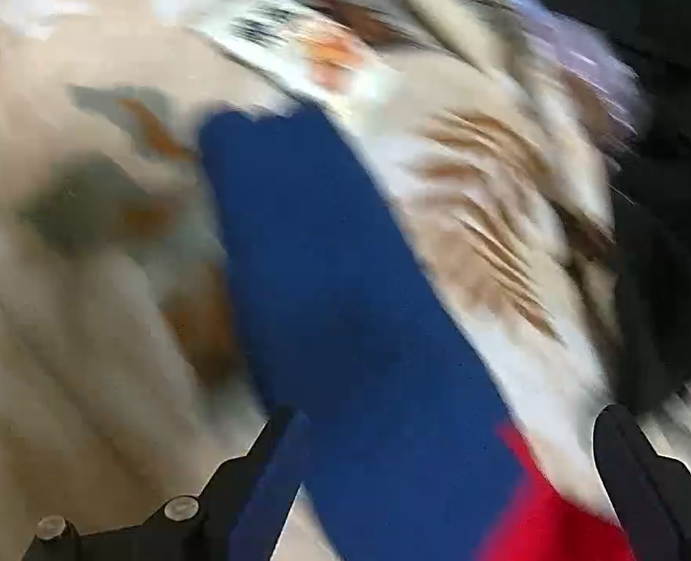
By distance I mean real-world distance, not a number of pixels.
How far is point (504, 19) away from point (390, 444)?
342mm

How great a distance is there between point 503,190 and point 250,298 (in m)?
0.19

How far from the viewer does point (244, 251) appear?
18.8 cm

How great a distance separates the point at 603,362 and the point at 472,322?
15.2 centimetres

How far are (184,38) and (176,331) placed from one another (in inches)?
6.03

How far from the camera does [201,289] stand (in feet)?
0.57

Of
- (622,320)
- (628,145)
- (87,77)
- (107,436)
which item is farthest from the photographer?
(628,145)

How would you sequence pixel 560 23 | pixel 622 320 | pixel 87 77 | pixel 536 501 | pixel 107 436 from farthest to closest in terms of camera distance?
1. pixel 560 23
2. pixel 622 320
3. pixel 536 501
4. pixel 87 77
5. pixel 107 436

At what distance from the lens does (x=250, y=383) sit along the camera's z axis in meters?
0.17

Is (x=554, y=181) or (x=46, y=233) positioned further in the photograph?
(x=554, y=181)

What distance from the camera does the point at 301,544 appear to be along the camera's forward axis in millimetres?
155

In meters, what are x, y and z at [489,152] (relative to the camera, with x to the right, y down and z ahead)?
(0.089, -0.083, 0.289)

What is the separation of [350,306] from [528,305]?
0.459 feet

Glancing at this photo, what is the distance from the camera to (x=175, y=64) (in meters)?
0.21

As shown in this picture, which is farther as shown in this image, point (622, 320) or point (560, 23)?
point (560, 23)

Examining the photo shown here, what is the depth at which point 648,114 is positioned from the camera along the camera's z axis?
375 mm

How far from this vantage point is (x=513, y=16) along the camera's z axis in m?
0.35

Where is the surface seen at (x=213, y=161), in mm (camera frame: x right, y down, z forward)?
(-58, -50, 198)

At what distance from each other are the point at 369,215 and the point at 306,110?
0.07 m

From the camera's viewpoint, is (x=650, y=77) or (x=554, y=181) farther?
(x=650, y=77)

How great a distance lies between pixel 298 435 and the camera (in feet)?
0.37

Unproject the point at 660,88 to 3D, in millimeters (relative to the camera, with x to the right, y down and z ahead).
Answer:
(315, -205, 389)

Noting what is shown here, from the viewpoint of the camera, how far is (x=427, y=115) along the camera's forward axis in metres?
0.28
